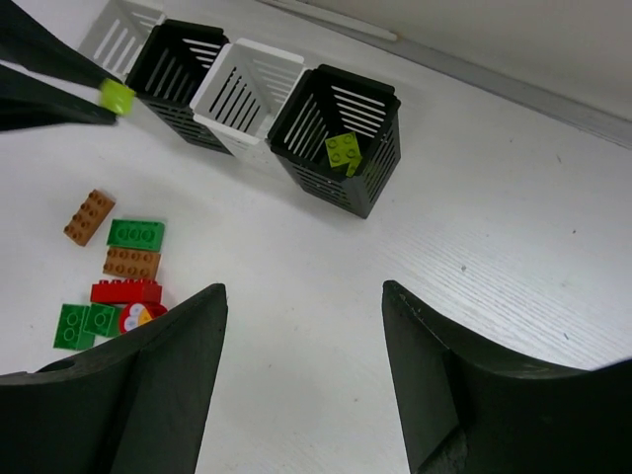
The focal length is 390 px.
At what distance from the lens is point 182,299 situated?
414mm

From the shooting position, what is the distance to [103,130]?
49.7 cm

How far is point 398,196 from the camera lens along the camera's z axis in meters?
0.387

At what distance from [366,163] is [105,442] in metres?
0.251

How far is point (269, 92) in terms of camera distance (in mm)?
405

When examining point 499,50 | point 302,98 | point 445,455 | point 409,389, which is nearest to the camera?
point 445,455

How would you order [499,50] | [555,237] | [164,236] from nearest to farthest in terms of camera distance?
[555,237] < [499,50] < [164,236]

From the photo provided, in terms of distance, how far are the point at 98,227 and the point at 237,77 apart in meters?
0.250

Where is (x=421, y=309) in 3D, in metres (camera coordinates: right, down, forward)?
(0.029, 0.020, 0.110)

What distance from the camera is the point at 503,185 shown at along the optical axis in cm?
36.6

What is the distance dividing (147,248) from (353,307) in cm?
23.1

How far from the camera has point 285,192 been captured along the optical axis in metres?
0.416

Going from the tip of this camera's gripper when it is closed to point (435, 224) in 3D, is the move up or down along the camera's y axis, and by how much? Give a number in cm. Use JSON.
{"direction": "up", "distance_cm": 3.4}

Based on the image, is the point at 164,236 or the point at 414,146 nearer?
the point at 414,146

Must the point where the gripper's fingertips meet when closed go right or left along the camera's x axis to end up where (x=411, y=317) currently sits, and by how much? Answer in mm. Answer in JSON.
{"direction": "right", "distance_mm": 30}

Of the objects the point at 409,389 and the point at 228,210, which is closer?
the point at 409,389

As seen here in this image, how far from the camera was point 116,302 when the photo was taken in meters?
0.406

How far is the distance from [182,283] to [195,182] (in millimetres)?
117

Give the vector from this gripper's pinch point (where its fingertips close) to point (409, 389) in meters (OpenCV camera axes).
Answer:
(0.030, 0.022, -0.042)

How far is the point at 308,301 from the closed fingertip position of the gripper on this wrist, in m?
0.237

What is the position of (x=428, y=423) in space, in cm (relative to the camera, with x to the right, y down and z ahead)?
(2.5, 4.2, 8.9)

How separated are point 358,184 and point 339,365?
0.170 metres

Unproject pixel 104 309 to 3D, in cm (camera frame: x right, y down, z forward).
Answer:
(-22.7, 7.4, 41.1)

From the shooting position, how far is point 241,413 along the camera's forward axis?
1.216 ft

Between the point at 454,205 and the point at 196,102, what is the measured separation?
0.254 meters

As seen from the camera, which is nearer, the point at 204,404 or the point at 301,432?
the point at 204,404

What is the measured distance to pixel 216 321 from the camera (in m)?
0.132
